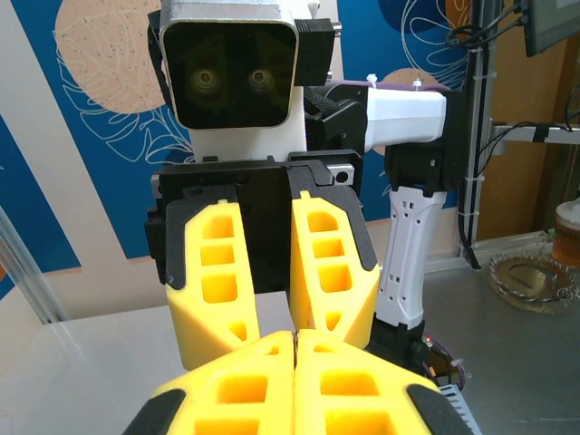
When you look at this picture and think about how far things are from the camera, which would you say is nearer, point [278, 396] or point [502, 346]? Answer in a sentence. The nearer one is point [278, 396].
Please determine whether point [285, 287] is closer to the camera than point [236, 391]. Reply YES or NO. NO.
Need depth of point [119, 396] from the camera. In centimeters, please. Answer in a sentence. It's about 65.3 cm away.
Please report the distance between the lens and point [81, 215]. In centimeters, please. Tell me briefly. Maybe 77.8 cm.
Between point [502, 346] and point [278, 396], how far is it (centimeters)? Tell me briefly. Best guess: 69.2 cm.
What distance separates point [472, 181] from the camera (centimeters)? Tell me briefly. 74.2 cm.
